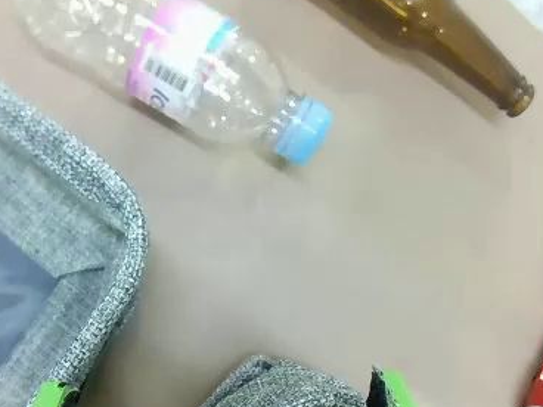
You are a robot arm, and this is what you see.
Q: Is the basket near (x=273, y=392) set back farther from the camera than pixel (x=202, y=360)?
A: No
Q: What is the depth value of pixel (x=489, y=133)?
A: 32.9 cm
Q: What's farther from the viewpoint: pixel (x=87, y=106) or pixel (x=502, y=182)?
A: Pixel (x=502, y=182)
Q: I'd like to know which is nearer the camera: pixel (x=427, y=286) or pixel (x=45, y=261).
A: Pixel (x=45, y=261)
